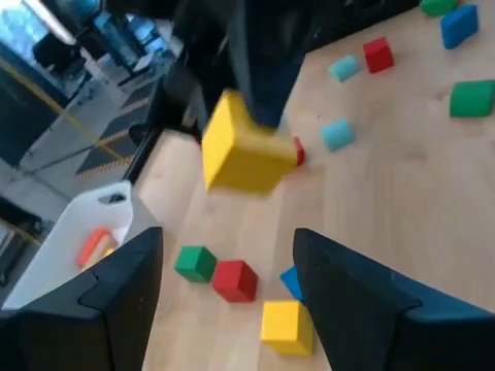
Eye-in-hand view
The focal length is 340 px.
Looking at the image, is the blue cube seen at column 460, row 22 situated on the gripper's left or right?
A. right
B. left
A

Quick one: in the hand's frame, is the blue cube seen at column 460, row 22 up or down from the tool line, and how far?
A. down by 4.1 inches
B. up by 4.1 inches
B

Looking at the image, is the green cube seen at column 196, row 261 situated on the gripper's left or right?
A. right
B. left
B

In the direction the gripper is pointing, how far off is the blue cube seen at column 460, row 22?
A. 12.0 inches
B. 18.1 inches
A

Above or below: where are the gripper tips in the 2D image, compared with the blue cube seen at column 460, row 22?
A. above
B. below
B

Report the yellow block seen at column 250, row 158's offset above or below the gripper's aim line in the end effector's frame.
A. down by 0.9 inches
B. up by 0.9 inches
B

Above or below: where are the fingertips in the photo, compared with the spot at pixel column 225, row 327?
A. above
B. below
A

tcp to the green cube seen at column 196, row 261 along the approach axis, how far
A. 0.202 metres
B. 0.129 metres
A

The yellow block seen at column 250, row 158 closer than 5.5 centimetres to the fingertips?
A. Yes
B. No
A

